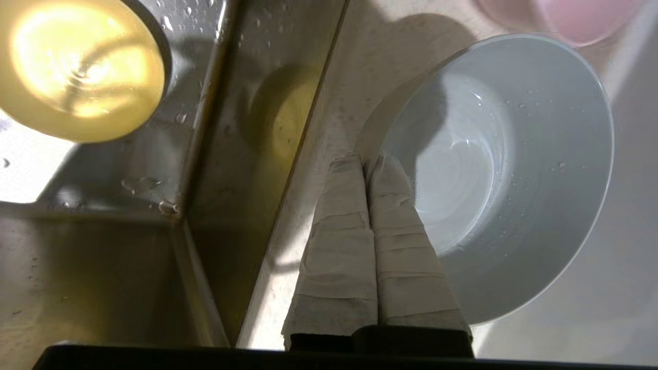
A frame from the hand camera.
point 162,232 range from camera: 36.1 cm
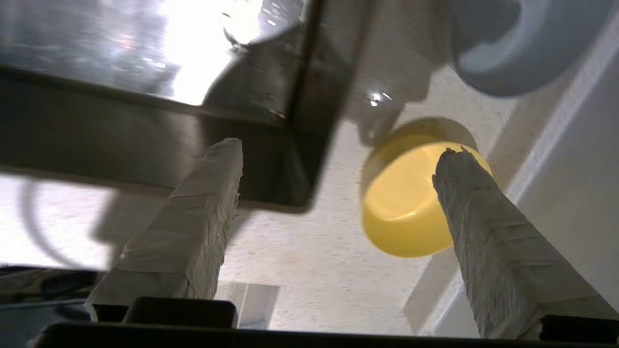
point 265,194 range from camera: 31.9 cm
